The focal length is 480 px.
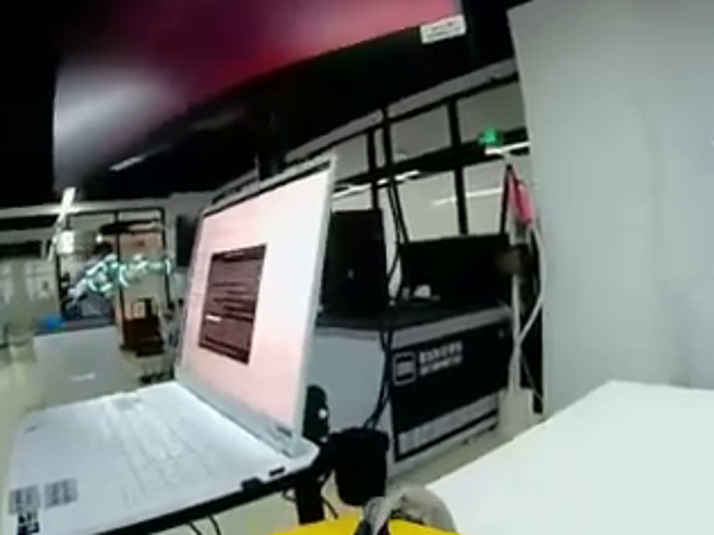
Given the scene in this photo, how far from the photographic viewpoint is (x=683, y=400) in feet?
2.24

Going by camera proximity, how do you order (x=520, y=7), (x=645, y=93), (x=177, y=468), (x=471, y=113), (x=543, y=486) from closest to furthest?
(x=177, y=468)
(x=543, y=486)
(x=645, y=93)
(x=520, y=7)
(x=471, y=113)

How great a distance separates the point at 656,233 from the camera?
2060 millimetres

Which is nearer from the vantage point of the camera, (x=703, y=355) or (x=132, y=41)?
(x=132, y=41)

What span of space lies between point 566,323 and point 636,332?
404mm

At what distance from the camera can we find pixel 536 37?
8.113ft

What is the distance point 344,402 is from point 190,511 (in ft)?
6.51

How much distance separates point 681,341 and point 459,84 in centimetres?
327.5

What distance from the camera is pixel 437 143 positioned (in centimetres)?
390.3

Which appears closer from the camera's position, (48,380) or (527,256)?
(527,256)

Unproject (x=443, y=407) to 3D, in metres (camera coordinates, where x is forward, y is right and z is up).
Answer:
(2.223, 0.424, -0.676)

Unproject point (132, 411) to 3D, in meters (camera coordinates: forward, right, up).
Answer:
(0.488, -0.259, -0.162)

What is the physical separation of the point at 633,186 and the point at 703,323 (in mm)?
1590

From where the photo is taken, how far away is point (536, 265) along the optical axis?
8.194 ft

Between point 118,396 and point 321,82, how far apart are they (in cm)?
46.3

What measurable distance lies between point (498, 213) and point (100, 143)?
3.30m

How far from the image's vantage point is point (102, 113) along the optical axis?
1.618ft

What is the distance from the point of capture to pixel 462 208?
12.244 feet

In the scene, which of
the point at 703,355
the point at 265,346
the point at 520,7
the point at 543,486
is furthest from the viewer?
the point at 520,7

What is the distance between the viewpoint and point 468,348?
2356mm

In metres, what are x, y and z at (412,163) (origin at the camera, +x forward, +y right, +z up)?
(4.108, 0.483, 0.914)

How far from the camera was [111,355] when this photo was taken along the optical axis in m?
3.31
